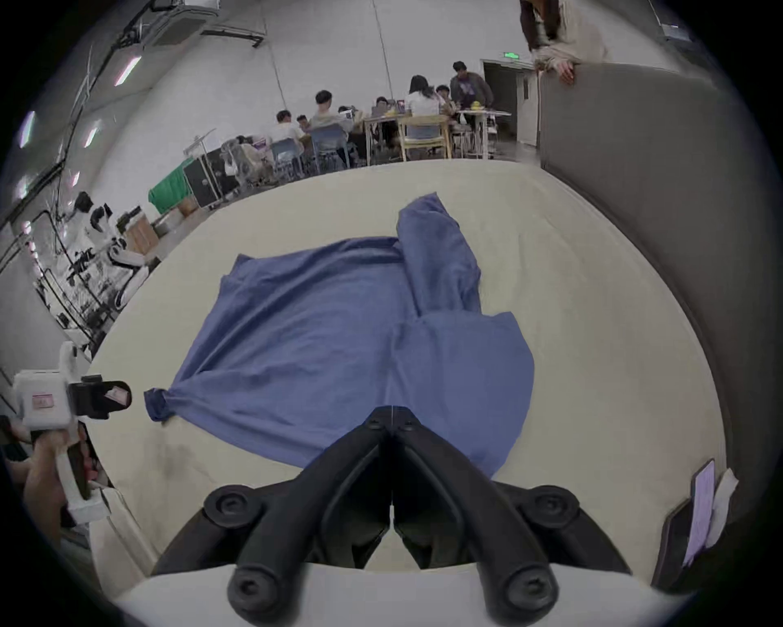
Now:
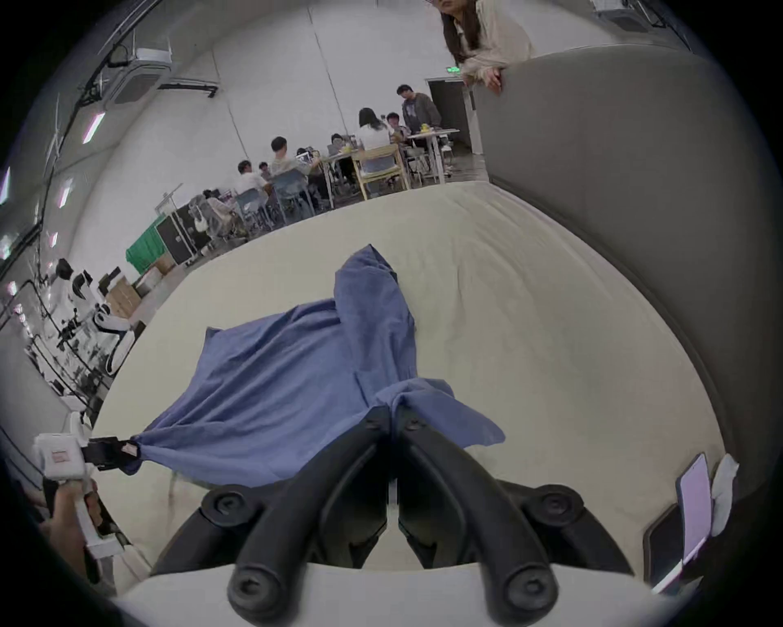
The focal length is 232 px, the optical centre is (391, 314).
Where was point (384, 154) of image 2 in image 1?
[431, 123]
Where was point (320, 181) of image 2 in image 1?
[360, 140]
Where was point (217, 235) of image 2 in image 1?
[246, 181]
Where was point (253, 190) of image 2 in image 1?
[289, 140]
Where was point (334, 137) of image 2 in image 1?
[380, 100]
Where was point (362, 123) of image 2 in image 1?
[413, 89]
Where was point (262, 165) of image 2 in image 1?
[300, 118]
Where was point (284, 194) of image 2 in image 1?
[321, 148]
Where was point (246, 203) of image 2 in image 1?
[281, 152]
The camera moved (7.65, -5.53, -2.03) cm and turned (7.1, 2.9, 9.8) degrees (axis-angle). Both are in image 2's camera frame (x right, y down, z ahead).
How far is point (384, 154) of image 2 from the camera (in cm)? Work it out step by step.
Match in image 1: (431, 123)
Lens distortion: too large to triangulate
Depth by eye ~ 215.1 cm
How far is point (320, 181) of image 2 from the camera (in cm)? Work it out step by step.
Match in image 1: (360, 140)
Lens distortion: too large to triangulate
Depth by eye ~ 289.9 cm
